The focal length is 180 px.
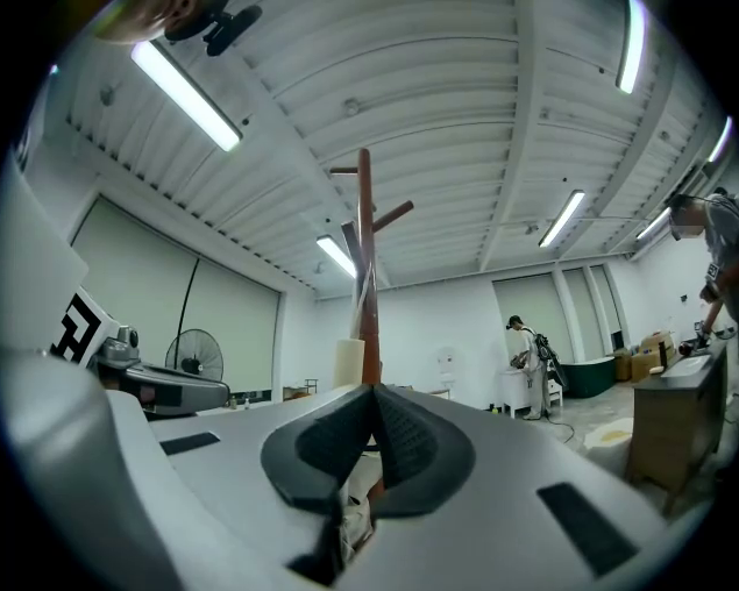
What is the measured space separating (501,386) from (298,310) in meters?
6.43

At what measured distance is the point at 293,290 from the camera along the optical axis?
5.42 m

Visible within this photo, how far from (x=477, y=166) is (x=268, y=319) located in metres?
6.00

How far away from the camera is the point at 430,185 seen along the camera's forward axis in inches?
97.95

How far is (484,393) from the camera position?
3830mm

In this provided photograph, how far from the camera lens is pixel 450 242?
3.91m

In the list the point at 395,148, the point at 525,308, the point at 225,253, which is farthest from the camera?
the point at 525,308

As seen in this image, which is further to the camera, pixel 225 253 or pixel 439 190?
pixel 225 253

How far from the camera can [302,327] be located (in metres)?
5.62

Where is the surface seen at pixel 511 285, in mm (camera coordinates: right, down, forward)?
(4306, -315, 4495)

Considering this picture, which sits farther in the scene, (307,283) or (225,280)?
(307,283)

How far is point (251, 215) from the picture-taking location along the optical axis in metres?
2.87

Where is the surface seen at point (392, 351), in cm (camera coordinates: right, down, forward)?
(70.2, 170.5, 513.9)

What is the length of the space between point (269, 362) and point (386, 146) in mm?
5717

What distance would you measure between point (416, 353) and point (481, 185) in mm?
4338

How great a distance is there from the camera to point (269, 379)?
446.3 cm

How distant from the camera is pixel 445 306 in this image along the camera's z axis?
4973 mm
